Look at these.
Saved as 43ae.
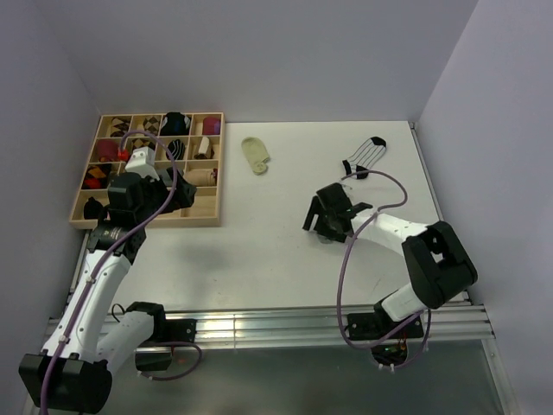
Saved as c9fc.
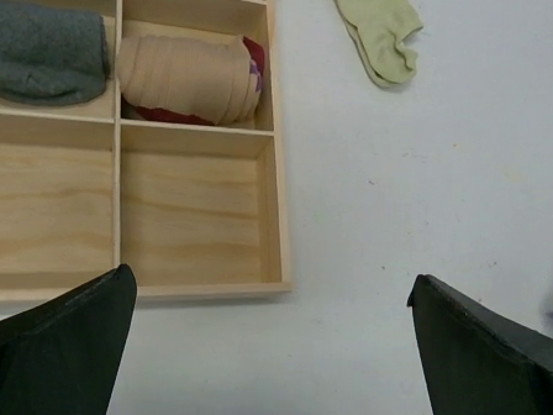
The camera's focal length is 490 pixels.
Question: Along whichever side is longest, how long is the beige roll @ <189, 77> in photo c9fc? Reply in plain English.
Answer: At full length, the beige roll @ <189, 77> in photo c9fc measures close to 0.097 m.

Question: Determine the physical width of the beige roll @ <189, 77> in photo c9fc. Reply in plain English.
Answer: For the beige roll @ <189, 77> in photo c9fc, the width is 0.054 m.

